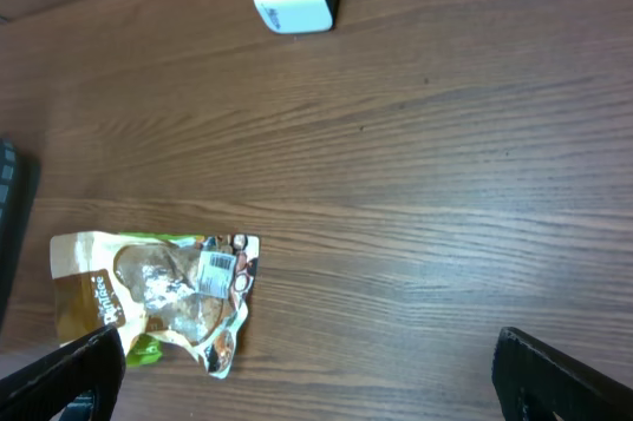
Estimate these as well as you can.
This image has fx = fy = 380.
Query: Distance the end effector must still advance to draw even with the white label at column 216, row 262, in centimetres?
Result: 30.4cm ahead.
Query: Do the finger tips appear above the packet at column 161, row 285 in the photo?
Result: No.
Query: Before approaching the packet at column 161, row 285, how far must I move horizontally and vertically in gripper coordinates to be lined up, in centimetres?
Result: Move the gripper 16.9cm to the left and 19.6cm down.
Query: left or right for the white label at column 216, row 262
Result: The white label at column 216, row 262? left.
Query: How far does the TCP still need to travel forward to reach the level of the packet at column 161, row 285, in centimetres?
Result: Still 29.1cm.
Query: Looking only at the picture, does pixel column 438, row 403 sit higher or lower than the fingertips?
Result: Pixel column 438, row 403 is lower in the picture.
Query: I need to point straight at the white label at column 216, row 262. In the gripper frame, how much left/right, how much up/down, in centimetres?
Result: Go 10.5cm to the left and 17.2cm down.
